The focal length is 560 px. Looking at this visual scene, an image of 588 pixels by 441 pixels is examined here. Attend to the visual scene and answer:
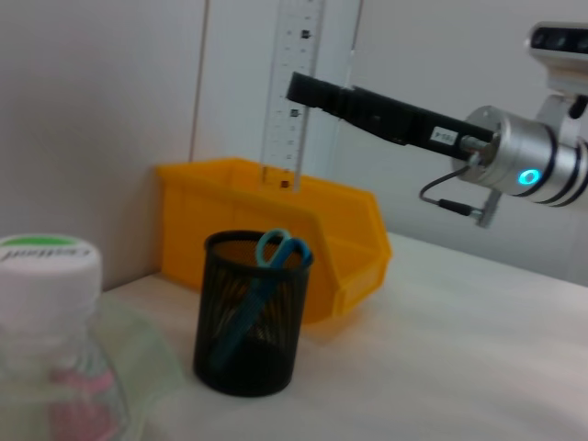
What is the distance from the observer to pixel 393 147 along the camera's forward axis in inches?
36.70

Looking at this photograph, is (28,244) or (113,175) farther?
(113,175)

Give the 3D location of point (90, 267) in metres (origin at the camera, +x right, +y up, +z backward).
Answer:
(-0.054, -0.012, -0.155)

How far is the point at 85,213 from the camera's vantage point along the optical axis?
0.499 m

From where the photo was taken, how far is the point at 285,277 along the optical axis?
386 mm

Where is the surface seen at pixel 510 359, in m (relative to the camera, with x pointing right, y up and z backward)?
(0.212, -0.131, -0.540)

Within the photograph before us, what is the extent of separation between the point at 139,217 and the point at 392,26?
0.547 meters

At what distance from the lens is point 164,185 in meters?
0.558

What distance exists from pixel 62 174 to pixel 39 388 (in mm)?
345

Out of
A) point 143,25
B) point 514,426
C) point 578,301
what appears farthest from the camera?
point 578,301

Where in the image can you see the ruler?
(283, 140)

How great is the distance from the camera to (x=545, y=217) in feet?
2.803

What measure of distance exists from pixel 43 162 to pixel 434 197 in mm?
641

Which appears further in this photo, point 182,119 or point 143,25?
point 182,119

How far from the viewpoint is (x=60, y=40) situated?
1.430ft

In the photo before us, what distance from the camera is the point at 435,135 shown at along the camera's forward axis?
39.0cm

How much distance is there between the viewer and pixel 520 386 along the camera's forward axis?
0.493 metres

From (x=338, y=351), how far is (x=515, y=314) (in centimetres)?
26.8
